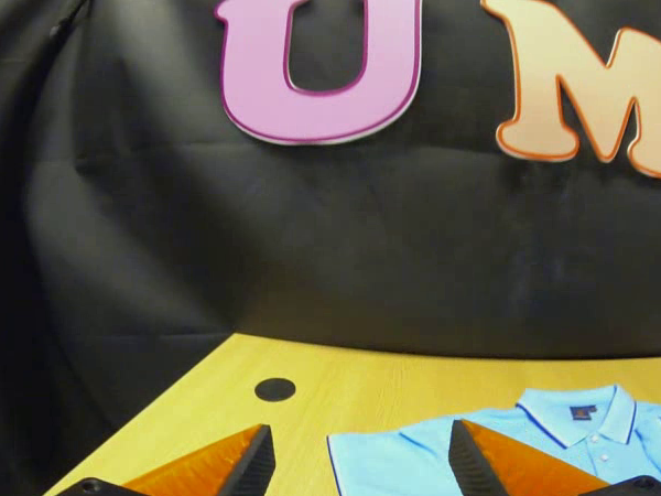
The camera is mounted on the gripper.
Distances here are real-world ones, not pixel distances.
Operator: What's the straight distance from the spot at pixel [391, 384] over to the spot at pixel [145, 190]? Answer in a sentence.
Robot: Measured in 3D, the distance from the spot at pixel [391, 384] to the spot at pixel [145, 190] is 46.0 cm.
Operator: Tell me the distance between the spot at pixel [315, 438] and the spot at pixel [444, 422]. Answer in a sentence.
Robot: The 3D distance between the spot at pixel [315, 438] and the spot at pixel [444, 422] comes to 13.6 cm.
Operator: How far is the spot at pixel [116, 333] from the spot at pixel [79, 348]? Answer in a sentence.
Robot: The distance separating the spot at pixel [116, 333] and the spot at pixel [79, 348] is roughly 11.3 cm.
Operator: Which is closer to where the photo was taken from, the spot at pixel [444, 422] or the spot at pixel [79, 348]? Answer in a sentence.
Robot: Of the spot at pixel [444, 422] and the spot at pixel [79, 348], the camera is closer to the spot at pixel [444, 422].
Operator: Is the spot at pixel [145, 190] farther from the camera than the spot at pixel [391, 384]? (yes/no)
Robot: Yes.
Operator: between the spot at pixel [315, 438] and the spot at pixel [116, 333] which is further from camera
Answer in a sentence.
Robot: Of the spot at pixel [315, 438] and the spot at pixel [116, 333], the more distant from the viewpoint is the spot at pixel [116, 333].
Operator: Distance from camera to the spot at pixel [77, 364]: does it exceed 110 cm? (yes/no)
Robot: No.
